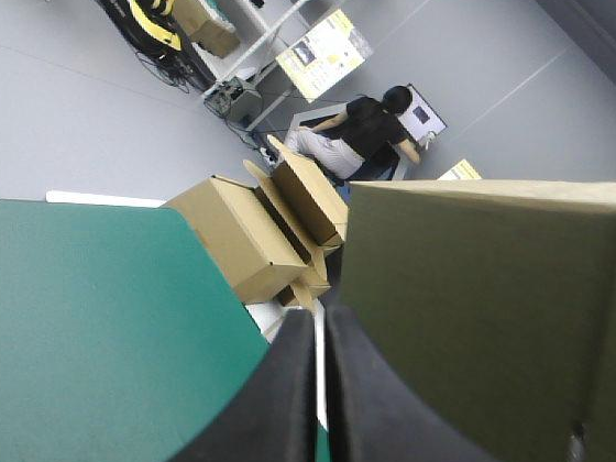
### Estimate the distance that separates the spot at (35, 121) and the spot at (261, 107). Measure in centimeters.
224.2

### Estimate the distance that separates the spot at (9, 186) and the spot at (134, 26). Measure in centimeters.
183.0

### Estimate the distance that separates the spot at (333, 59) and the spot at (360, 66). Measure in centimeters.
20.1

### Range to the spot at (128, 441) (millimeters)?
578

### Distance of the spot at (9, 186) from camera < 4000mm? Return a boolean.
True

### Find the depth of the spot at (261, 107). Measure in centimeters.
388.4

